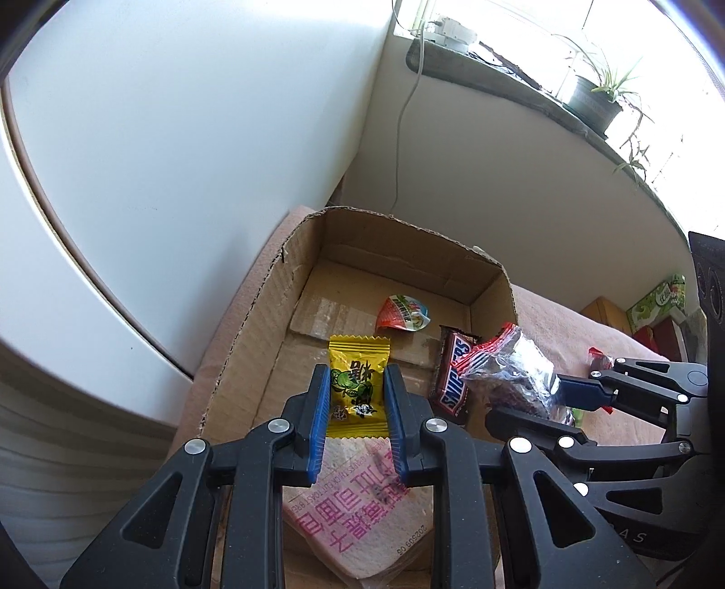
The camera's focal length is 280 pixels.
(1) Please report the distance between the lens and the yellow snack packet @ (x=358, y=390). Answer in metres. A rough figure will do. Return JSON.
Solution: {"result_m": 0.11}
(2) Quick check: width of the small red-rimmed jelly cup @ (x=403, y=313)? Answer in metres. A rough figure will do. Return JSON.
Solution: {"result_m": 0.04}
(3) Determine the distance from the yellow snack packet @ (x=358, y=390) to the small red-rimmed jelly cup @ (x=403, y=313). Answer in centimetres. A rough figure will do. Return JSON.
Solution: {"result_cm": 11}
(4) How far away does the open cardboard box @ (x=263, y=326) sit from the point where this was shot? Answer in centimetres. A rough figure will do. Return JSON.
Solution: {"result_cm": 17}
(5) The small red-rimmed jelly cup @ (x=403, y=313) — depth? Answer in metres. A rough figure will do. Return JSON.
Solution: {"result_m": 0.21}
